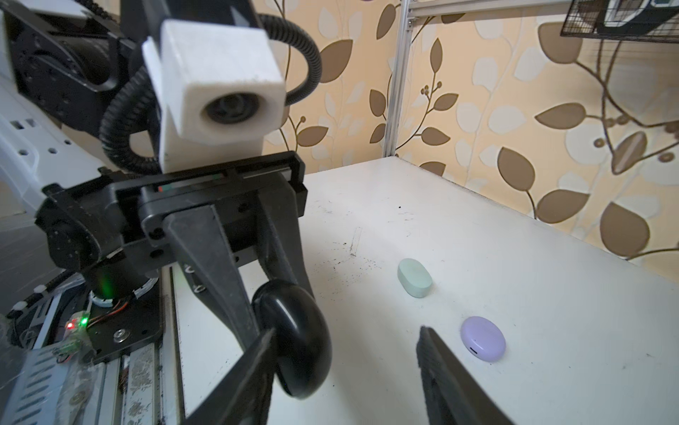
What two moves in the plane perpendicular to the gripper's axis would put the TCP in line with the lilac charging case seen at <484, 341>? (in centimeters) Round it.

17 right and 18 down

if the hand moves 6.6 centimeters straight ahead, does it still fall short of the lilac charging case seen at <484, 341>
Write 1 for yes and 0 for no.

1

